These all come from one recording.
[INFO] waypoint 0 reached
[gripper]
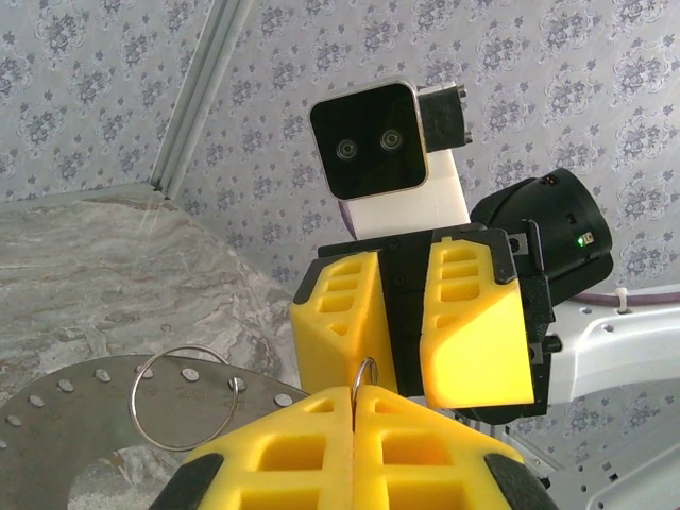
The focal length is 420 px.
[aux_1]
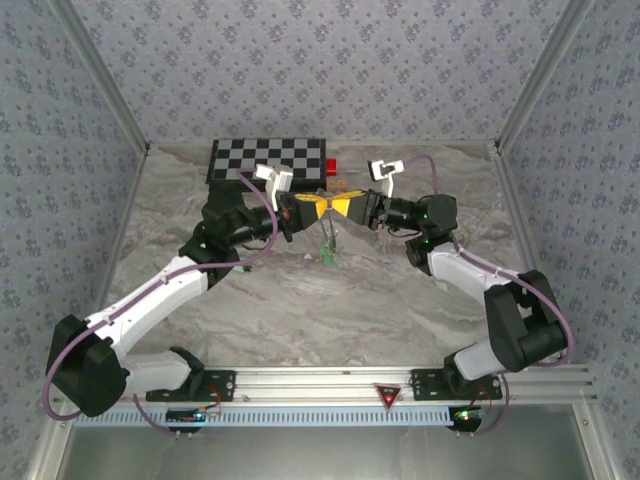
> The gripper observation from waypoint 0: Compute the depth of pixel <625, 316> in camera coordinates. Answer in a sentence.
The depth of pixel <625, 316> is 274 mm.
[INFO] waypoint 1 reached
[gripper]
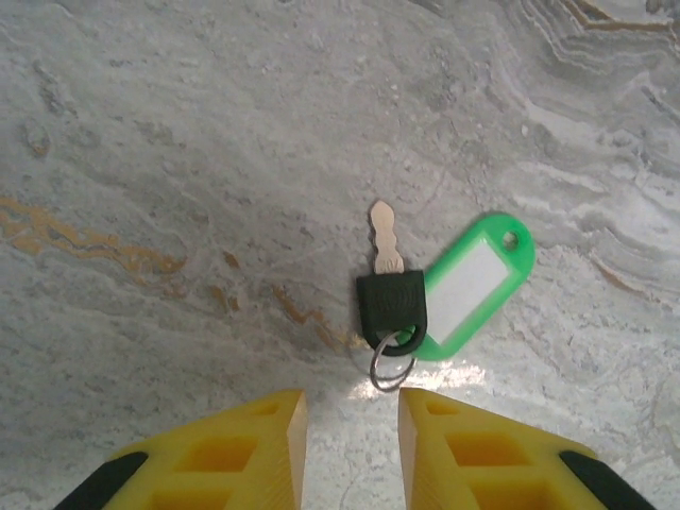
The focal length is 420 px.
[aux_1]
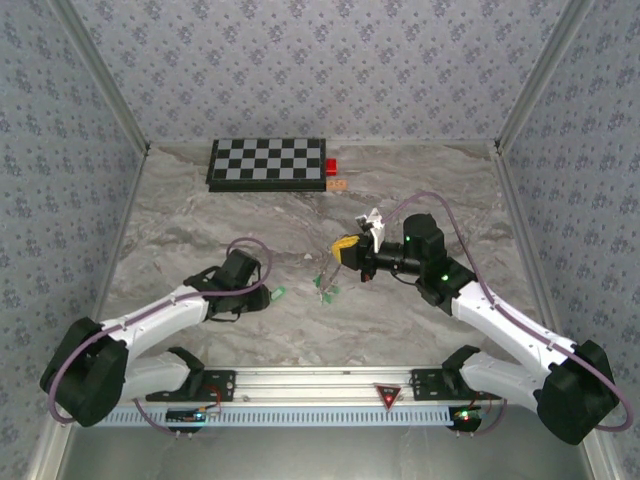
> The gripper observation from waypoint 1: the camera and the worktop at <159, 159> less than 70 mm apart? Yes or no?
no
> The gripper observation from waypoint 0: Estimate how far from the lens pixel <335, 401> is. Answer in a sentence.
The range from the camera to pixel <335, 401> is 82 mm.
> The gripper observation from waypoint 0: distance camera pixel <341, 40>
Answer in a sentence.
The distance from the camera to pixel <341, 40> is 668 mm.
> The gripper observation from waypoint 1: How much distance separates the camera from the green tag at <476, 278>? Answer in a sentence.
The green tag at <476, 278> appears at a camera distance of 118 mm.
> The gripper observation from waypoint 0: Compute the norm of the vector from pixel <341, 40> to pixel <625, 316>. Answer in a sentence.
In the real scene, pixel <341, 40> and pixel <625, 316> are separated by 584 mm, point to point.
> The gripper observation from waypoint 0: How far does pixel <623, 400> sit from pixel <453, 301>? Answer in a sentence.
The vector from pixel <453, 301> to pixel <623, 400> has a length of 713 mm.
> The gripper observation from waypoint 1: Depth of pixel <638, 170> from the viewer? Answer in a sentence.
From where the picture was taken, pixel <638, 170> is about 131 mm away.
